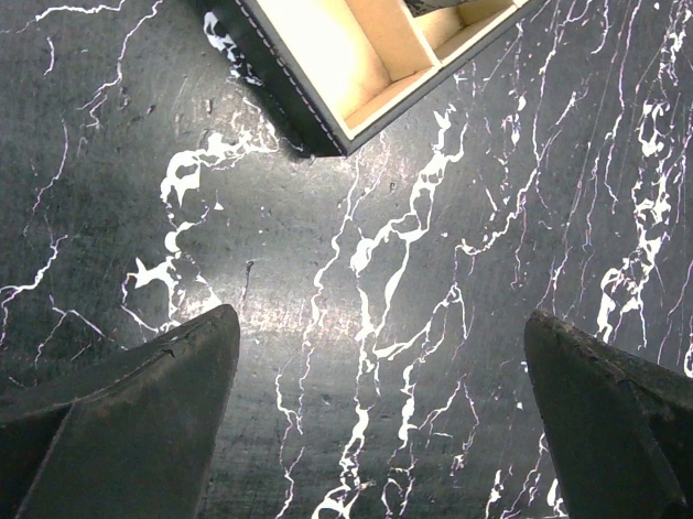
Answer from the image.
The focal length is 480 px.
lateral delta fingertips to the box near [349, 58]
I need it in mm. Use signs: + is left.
18
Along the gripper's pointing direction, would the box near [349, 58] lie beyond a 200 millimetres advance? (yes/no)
no
